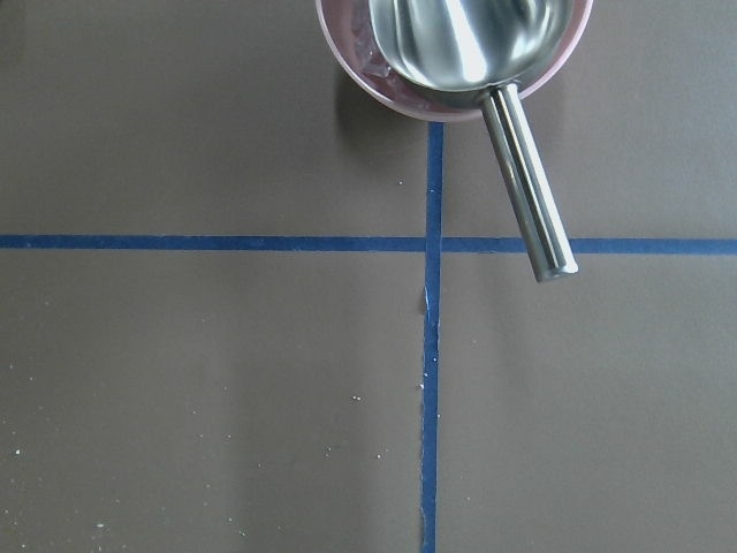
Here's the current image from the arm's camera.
### Is it more than 200 mm from the camera to point (184, 241)? Return a boolean.
true

### For this image, determine the depth of the metal scoop located at (461, 46). Reply in plain English.
The depth is 270 mm.

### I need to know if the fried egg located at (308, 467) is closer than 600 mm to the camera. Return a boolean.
I can't tell, because I don't see any fried egg.

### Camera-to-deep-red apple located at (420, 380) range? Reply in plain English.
This photo doesn't show any deep-red apple.

### Along the viewing direction, how far away is point (622, 84)? Reply in plain English.
The depth is 343 mm.

